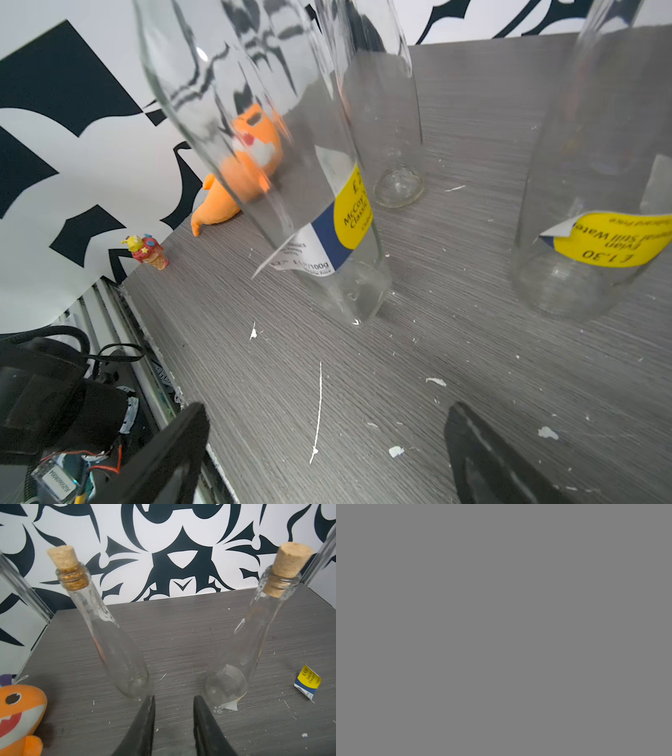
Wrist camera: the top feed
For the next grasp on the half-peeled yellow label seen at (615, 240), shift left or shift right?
right
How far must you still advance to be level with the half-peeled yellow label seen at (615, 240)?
6.9 cm
